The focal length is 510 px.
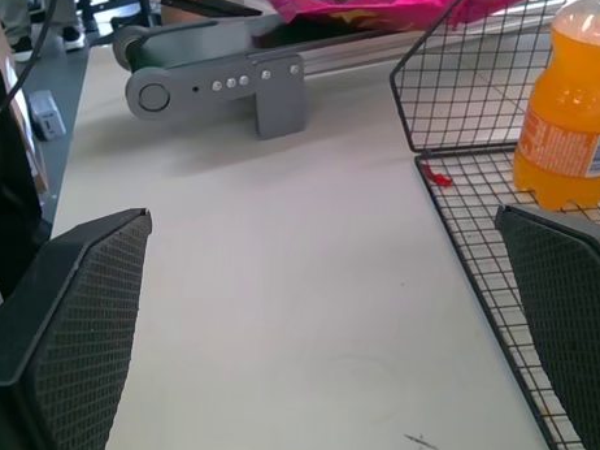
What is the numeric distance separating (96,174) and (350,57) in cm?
22.8

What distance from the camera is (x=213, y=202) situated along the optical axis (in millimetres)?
364

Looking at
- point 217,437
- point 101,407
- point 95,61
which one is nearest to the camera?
point 101,407

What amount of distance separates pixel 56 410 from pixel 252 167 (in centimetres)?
34.0

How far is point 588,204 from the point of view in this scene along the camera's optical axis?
33.8 cm

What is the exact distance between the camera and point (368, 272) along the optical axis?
1.009 ft

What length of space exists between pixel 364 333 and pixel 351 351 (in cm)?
1.4

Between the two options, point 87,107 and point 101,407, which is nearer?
point 101,407

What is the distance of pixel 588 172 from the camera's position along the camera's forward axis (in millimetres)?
315

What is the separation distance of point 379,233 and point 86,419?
0.911 feet

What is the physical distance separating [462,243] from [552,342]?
24.9 centimetres

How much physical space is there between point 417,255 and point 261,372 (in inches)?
4.79

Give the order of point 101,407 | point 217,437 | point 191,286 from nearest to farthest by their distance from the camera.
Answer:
point 101,407 < point 217,437 < point 191,286

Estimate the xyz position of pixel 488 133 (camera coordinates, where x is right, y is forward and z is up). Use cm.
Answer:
(15.7, 42.2, 7.6)

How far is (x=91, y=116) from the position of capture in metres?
0.487

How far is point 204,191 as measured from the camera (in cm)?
37.4

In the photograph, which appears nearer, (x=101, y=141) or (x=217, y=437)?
(x=217, y=437)

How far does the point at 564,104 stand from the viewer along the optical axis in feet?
0.979

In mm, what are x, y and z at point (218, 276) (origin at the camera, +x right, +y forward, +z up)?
(-49, 309, -31)

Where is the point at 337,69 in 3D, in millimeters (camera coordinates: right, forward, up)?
(32, 422, 130)

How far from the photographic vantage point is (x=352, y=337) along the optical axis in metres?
0.273

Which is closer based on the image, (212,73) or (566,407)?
(566,407)

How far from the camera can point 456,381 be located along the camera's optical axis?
254 mm
